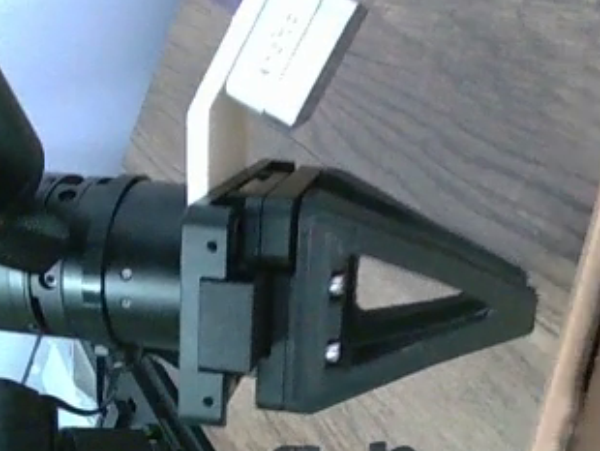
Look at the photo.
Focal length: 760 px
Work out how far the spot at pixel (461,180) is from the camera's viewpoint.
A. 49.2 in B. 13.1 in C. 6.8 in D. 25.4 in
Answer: B. 13.1 in
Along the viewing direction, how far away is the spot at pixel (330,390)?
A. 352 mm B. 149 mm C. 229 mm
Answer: C. 229 mm
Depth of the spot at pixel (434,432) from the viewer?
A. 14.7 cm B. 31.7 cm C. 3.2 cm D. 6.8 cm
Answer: B. 31.7 cm
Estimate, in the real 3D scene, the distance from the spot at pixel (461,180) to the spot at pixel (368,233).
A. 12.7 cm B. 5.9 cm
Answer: A. 12.7 cm
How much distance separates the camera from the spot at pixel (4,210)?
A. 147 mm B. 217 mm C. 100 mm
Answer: B. 217 mm
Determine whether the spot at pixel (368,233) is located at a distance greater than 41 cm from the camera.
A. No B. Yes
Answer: A. No
